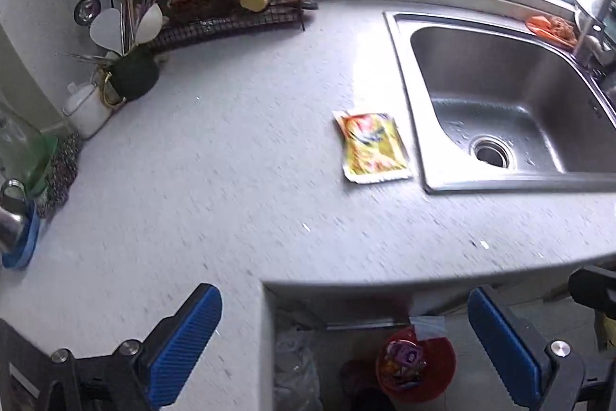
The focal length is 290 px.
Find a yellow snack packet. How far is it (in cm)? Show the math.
Position in the image: (372, 146)
Opposite edges: (343, 150), (402, 141)
Apparent size = sqrt((402 - 343)**2 + (150 - 141)**2) = 60 px
Real size ~ 6.3 cm
Depth = focal length * real size / apparent size = 290 * 6.3 / 60 = 30.4 cm
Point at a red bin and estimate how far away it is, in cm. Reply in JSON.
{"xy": [417, 366], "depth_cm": 75.5}
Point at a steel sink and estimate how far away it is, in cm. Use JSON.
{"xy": [519, 109], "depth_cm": 57.4}
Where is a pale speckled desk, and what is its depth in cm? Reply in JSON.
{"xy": [224, 185], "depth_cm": 27.9}
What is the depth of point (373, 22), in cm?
44.2
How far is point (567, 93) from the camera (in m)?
0.443
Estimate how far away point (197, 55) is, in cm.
41.4
